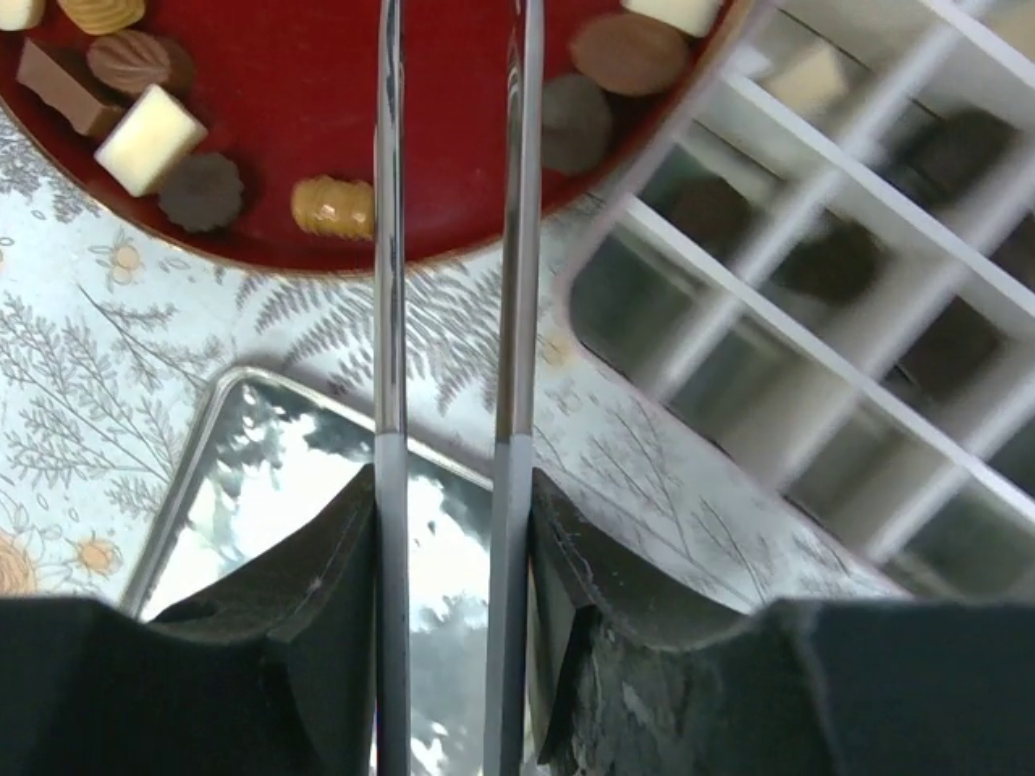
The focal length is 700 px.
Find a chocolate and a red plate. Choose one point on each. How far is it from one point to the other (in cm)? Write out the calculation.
Chocolate: at (54, 71), depth ≈ 24.8 cm
Red plate: at (282, 97), depth ≈ 26.0 cm
Offset across the image ≈ 7.9 cm
Depth offset = 26.0 - 24.8 = 1.2 cm
Straight-line distance = √(offset across the image² + depth offset²) = √(7.9² + 1.2²) = 8.0 cm
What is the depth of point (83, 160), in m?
0.255
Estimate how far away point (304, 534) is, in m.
0.104
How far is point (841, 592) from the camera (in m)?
0.274
